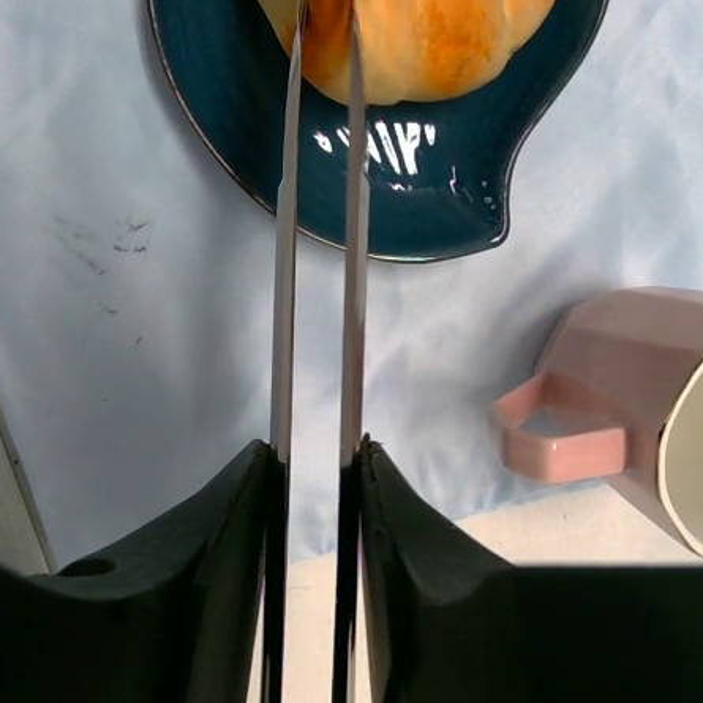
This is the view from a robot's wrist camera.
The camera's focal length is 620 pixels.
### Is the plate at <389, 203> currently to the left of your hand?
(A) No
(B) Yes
A

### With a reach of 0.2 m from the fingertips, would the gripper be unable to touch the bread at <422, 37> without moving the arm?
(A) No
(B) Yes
A

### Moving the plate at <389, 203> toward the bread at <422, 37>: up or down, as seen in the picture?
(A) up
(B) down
A

